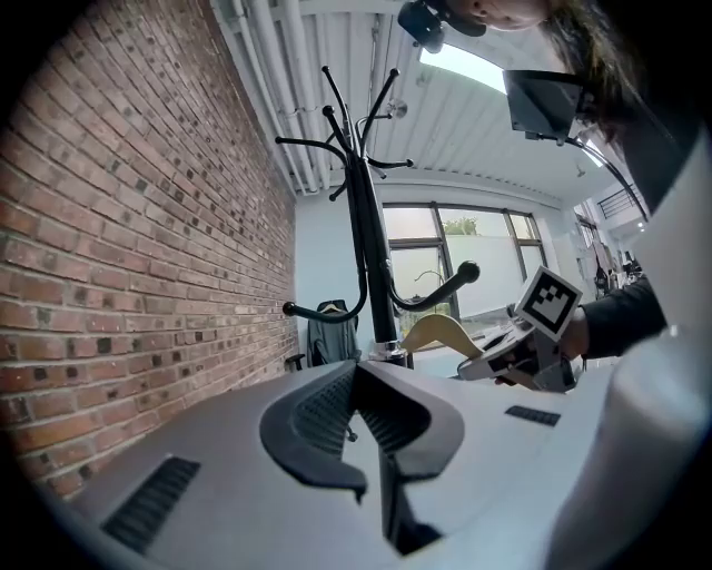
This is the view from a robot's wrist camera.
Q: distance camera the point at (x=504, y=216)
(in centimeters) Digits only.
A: 253.7
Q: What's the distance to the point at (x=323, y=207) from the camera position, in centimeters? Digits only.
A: 207.1
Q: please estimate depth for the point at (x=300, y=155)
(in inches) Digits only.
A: 51.5
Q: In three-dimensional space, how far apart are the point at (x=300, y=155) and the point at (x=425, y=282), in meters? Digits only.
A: 2.160
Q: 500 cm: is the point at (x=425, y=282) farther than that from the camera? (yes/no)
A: no
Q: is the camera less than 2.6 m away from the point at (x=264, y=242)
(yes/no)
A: yes
